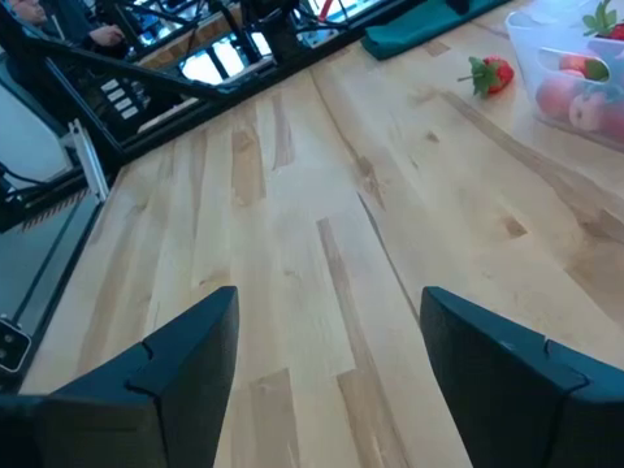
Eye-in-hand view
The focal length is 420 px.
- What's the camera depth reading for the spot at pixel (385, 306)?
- It's roughly 0.277m from the lens.
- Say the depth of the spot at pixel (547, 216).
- It's about 0.273m away.
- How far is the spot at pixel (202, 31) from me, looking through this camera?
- The camera is 1.611m from the spot at pixel (202, 31).
